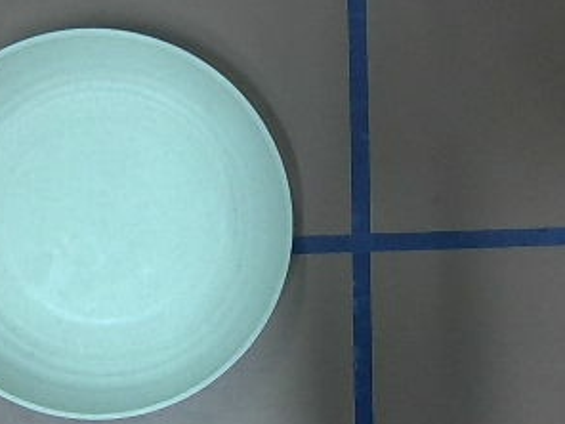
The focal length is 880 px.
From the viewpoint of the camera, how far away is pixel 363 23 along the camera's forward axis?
468 mm

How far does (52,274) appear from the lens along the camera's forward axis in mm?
474

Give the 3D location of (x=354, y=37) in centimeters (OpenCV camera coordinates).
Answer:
(3.8, -9.3, 46.9)

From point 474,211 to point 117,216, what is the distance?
0.193 metres

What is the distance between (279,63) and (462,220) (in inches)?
5.16

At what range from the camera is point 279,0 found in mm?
466

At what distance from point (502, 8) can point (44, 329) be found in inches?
11.80

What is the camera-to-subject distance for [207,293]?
477 mm

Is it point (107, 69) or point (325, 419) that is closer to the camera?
point (107, 69)

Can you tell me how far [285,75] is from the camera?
470 millimetres

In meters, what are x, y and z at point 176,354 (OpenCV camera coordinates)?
(-0.057, 0.076, 0.477)

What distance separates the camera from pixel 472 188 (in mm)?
480

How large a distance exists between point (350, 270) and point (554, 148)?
0.425 ft

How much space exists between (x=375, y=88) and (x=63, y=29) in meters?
0.164

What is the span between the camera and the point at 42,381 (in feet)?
1.545

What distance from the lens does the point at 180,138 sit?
468mm

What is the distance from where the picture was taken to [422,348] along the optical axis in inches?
19.22

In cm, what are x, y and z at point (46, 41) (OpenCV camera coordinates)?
(-11.9, -8.6, 44.5)

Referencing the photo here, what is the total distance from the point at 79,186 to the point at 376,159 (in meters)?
0.160
